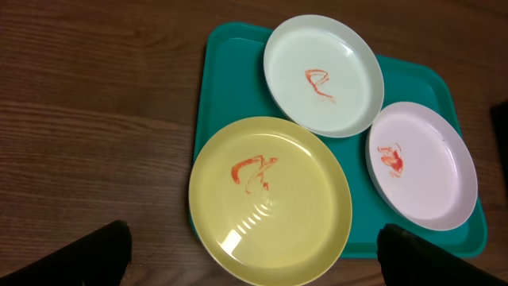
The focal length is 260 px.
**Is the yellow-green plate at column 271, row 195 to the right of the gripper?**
yes

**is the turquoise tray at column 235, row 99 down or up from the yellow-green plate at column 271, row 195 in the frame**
up

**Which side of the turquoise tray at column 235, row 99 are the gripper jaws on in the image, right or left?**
right

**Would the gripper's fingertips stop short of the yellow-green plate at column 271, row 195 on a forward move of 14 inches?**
no

